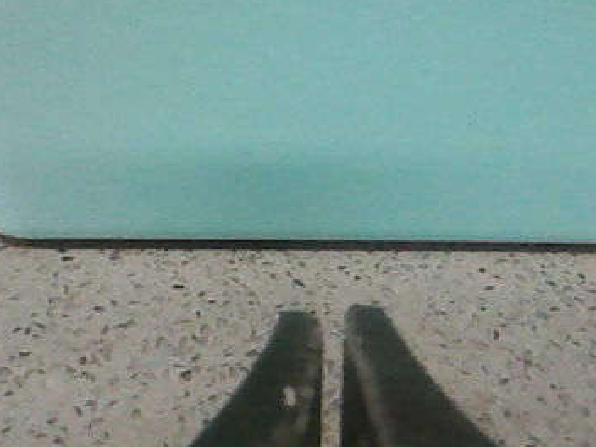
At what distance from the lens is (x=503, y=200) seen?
0.641ft

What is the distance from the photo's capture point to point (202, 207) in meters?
0.188

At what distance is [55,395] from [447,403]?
0.323 ft

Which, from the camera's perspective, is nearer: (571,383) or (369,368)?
(369,368)

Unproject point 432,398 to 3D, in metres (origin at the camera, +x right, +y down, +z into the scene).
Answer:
(0.014, 0.018, 0.087)

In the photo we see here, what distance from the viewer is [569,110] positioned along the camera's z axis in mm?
178

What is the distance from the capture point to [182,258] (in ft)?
0.640

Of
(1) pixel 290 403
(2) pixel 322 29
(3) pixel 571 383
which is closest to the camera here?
(1) pixel 290 403

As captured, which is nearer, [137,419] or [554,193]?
[137,419]

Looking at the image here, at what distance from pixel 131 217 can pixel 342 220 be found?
0.048m

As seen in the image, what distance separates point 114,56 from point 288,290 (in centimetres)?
6.6

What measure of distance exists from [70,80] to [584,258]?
0.433 ft

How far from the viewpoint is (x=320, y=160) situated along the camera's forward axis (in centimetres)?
18.1

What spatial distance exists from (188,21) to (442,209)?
77 millimetres

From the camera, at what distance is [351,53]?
162 millimetres

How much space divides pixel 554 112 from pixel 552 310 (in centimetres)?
4.8

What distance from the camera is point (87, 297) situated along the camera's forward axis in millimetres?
183

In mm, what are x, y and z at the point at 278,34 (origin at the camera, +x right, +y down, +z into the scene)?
(-4, -36, 157)

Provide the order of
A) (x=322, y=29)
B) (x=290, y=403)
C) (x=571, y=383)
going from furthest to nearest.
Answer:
(x=571, y=383), (x=322, y=29), (x=290, y=403)

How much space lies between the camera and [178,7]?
0.151 meters

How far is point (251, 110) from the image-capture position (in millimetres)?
170

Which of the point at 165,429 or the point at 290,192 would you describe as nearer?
the point at 165,429

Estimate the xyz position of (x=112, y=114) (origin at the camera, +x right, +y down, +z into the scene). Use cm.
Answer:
(-3.7, -2.2, 16.7)
